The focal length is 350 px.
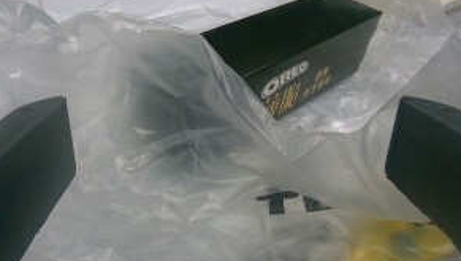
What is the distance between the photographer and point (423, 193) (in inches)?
3.23

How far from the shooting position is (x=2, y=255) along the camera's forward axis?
0.059m

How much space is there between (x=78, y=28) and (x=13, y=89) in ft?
0.126

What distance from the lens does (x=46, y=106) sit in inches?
3.07

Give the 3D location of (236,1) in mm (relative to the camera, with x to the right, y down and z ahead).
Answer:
(5, -118, 309)

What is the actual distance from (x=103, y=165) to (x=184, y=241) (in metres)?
0.048

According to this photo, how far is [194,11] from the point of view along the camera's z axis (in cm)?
30.8

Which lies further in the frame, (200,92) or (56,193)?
(200,92)

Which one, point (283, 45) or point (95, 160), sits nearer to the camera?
point (95, 160)

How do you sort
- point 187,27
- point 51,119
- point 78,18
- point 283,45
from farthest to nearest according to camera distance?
point 187,27, point 283,45, point 78,18, point 51,119

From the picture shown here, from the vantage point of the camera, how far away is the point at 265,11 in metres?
0.228

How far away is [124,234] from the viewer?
0.151 metres

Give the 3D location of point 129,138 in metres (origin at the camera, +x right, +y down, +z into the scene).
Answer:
(-0.041, 0.003, 0.137)

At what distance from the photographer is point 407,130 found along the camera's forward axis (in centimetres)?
8.3

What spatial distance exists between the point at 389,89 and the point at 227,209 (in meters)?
0.172

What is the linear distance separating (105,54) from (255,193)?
82mm

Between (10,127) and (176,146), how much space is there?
73 millimetres

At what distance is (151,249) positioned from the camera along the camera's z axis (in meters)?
0.149

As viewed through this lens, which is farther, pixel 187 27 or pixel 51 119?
pixel 187 27

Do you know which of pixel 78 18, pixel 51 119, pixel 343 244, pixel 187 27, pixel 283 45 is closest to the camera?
pixel 51 119

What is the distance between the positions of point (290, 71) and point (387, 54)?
10.4 centimetres

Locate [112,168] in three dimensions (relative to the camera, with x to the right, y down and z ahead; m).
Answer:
(-0.048, 0.015, 0.137)

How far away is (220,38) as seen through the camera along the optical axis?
196 millimetres
